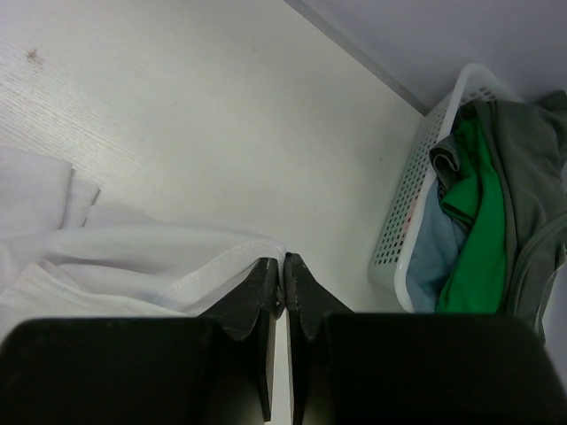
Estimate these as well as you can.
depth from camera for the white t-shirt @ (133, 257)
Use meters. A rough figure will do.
0.35 meters
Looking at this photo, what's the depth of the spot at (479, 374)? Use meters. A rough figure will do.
0.03 meters
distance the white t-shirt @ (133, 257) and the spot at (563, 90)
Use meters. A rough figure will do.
0.57 meters
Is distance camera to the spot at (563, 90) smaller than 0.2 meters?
no
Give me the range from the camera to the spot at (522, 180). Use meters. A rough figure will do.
0.38 meters
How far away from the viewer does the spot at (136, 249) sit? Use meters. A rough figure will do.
0.35 meters
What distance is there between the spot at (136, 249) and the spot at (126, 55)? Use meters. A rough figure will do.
0.22 meters
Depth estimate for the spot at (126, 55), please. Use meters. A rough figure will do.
0.39 meters
